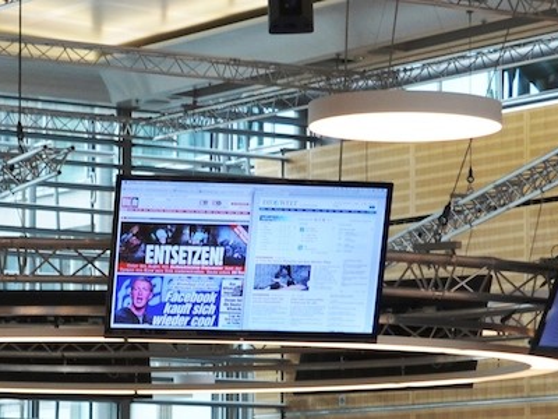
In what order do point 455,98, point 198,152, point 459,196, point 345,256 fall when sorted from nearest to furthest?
point 345,256
point 455,98
point 459,196
point 198,152

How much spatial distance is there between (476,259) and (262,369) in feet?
10.2

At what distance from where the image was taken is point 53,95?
92.3 feet

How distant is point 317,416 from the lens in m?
29.4

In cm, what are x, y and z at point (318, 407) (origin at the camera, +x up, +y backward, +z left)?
(-281, -2952, -56)

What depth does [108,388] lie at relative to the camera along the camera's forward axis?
1457cm

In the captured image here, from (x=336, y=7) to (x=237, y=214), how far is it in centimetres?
1405

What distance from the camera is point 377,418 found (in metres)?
28.4

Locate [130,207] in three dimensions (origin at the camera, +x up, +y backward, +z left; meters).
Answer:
(0.01, -10.31, 0.74)

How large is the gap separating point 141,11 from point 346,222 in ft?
47.7

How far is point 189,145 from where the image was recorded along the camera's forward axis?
29797mm

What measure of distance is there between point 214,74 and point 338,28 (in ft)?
6.32

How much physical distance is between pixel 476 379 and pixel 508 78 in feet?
45.3

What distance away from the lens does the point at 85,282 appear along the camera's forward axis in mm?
11398

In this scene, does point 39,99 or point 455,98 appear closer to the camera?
point 455,98

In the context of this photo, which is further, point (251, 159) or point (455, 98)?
point (251, 159)

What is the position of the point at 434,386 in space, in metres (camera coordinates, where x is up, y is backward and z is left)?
(-1.21, -14.34, -1.07)

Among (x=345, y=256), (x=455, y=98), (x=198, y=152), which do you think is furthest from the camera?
(x=198, y=152)

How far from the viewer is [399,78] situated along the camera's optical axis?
25.6m

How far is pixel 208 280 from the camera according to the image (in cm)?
1070

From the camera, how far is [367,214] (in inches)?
418

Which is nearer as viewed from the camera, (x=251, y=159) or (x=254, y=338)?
(x=254, y=338)

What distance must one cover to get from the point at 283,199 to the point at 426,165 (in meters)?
17.3
